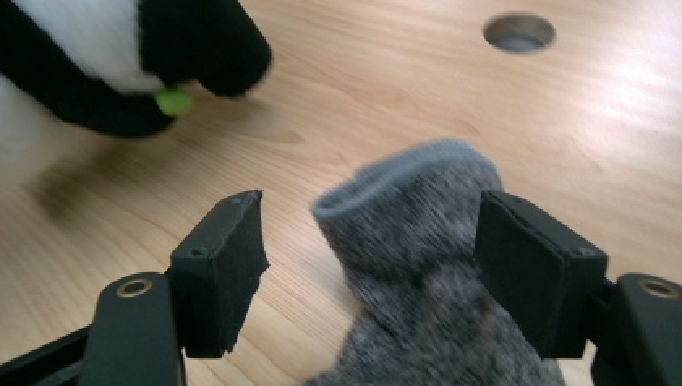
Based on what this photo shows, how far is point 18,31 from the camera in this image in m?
0.159

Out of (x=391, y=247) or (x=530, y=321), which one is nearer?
(x=530, y=321)

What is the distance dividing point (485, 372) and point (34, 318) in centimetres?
23.1

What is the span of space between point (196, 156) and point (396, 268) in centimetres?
16.2

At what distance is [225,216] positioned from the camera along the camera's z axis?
0.279 ft

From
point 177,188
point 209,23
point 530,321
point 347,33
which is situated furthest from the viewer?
point 347,33

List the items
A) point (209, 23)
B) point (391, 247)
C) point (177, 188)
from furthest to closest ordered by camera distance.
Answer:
point (177, 188)
point (209, 23)
point (391, 247)

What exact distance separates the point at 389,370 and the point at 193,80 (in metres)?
0.188

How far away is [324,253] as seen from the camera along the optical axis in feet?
0.617

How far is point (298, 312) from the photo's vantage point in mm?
173

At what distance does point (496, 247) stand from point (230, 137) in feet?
0.666

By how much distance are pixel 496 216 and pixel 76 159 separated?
0.955 feet

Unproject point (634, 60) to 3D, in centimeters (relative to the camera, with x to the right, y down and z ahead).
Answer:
(19.1, -8.6, 22.8)

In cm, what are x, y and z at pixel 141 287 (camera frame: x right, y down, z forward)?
(-3.8, 1.8, 6.6)

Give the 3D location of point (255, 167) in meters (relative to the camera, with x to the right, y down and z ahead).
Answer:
(-0.056, -0.016, 0.228)

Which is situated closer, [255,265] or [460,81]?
[255,265]

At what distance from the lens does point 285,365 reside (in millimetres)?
161

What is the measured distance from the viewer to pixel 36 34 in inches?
6.36

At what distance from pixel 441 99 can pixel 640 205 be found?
0.406ft

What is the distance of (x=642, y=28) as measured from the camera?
243 mm

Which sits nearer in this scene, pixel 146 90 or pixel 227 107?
pixel 146 90

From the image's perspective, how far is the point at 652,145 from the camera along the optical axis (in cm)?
19.3

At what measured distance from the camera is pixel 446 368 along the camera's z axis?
0.410 ft
